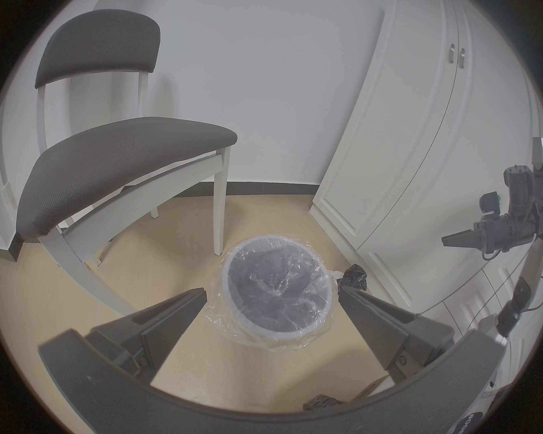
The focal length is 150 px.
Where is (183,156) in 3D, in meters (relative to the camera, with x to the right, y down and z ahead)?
(-0.122, -0.084, 0.174)

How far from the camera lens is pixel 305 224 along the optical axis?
2.748ft

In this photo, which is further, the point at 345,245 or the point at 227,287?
the point at 345,245

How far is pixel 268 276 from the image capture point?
398mm

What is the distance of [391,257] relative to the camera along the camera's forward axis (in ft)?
1.558

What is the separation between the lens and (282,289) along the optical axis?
376 millimetres

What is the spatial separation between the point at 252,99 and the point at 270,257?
0.679 m

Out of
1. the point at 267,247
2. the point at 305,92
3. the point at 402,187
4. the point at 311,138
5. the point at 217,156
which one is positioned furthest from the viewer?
the point at 311,138

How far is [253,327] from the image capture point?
0.631ft

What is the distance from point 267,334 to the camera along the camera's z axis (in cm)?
18.9

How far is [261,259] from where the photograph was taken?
38.9cm

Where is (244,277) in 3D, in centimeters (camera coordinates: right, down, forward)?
(-7.1, 15.8, 36.1)

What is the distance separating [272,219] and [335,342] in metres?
0.627

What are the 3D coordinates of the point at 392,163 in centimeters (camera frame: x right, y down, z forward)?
(47.2, -21.0, 44.7)

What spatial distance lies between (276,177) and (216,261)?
2.072 feet

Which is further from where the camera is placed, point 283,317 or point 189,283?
point 189,283

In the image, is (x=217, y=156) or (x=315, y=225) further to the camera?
(x=315, y=225)

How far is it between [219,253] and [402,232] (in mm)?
705

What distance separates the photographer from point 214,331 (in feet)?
1.108

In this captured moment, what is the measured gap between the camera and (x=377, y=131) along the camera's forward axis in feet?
1.548

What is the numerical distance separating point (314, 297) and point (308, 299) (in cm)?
1.4

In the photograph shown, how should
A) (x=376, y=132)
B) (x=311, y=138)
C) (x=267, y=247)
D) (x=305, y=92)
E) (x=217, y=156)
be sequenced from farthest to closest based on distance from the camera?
(x=311, y=138)
(x=305, y=92)
(x=376, y=132)
(x=267, y=247)
(x=217, y=156)

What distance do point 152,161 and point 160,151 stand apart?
0.020 m
